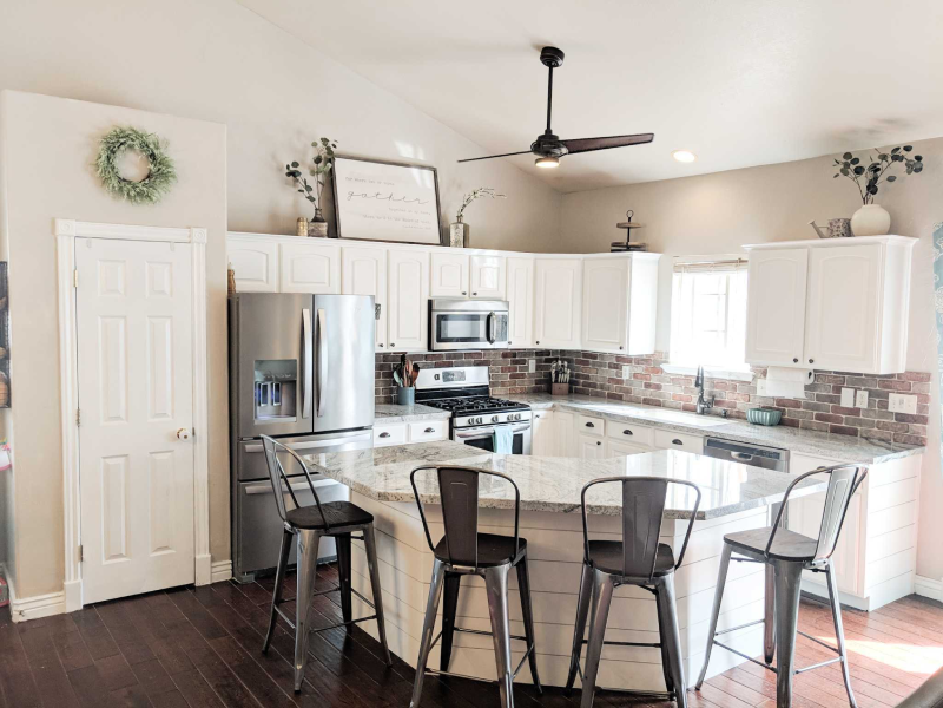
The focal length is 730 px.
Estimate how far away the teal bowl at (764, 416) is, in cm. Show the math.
Endpoints: (746, 414), (781, 418)
True span: about 24.3 cm
Apparent span = sqrt((781 - 746)^2 + (418 - 414)^2) = 35 px
Distance from the camera = focal length * true span / apparent span = 730 * 24.3 / 35 = 506.8 cm
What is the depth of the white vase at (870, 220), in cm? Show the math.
Endpoints: (850, 220), (890, 220)
True span: about 24.1 cm
Apparent span = 890 - 850 = 40 px
Distance from the camera = focal length * true span / apparent span = 730 * 24.1 / 40 = 439.8 cm
